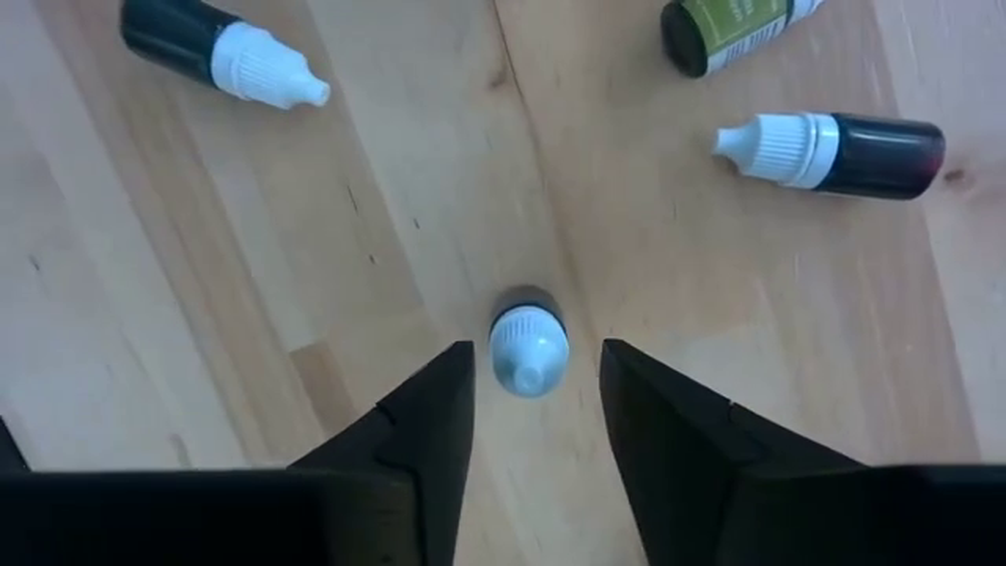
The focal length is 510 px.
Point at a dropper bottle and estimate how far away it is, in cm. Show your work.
Location: (527, 346)
Edge pixels: (489, 342), (568, 342)
Span in the image = 568 - 489 = 79 px
Physical span ~ 1.7 cm
Depth = focal length * physical span / span in the image = 510 * 1.7 / 79 = 11.0 cm
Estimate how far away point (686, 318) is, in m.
0.141
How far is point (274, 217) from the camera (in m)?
0.143
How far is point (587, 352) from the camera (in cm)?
14.4
